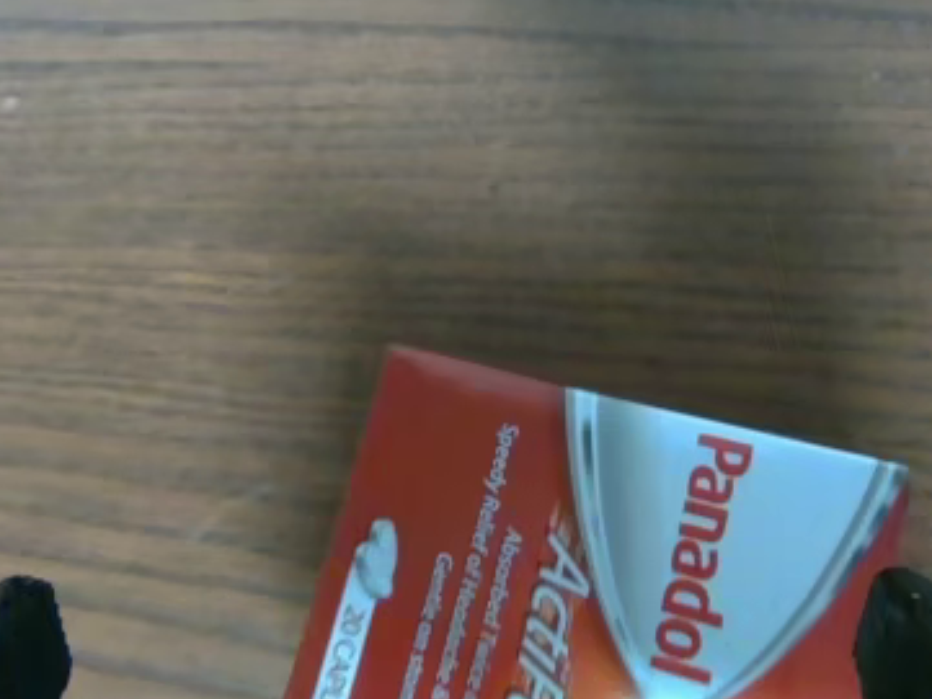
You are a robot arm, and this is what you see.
**how far left or right do the fingers have to go to be in line with the red Panadol box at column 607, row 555**
right: 2.8 centimeters

**What is the remaining forward travel for the fingers to reach the red Panadol box?**
3.2 centimeters

